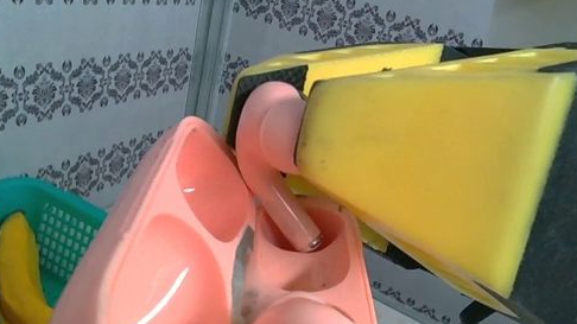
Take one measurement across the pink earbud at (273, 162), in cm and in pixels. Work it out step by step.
Real size ≈ 2.6 cm
Endpoints: (265, 83), (281, 228)
Size in pixels = sqrt((281 - 265)^2 + (228 - 83)^2) = 146 px
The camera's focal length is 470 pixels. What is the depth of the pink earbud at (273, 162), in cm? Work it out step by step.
Depth = focal length * real size / size in pixels = 470 * 2.6 / 146 = 8.4 cm
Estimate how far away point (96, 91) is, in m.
0.604
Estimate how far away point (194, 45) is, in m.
0.737
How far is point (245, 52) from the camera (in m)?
0.737
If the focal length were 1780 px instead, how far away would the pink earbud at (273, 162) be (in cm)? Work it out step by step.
Depth = focal length * real size / size in pixels = 1780 * 2.6 / 146 = 31.7 cm
